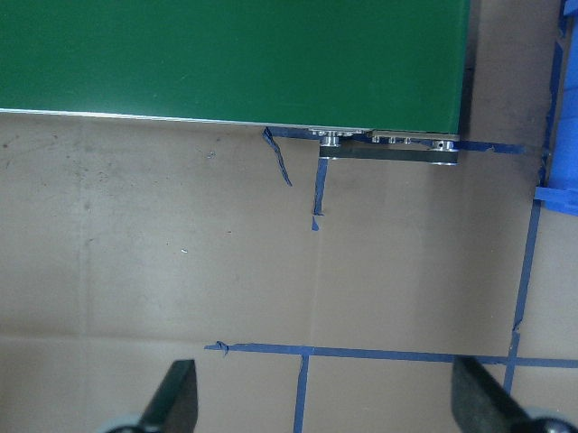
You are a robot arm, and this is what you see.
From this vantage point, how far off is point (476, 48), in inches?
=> 17.0
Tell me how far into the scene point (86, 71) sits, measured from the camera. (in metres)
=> 0.360
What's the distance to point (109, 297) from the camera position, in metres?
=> 0.459
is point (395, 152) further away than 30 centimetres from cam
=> yes
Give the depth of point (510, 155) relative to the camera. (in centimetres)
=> 44.9
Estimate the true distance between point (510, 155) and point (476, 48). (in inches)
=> 4.7
